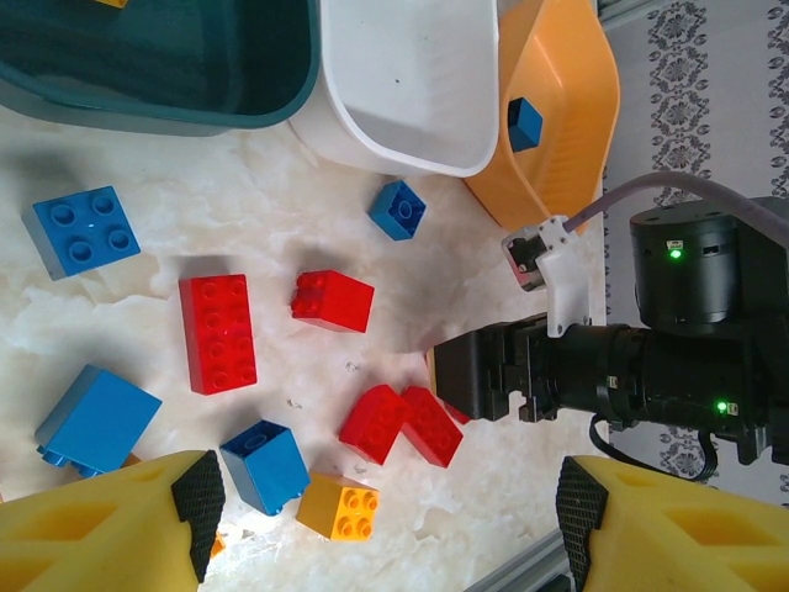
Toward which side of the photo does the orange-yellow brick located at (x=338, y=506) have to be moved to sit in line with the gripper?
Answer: right
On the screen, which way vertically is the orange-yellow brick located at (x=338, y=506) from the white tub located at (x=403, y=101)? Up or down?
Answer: down
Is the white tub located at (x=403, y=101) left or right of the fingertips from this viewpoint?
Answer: right
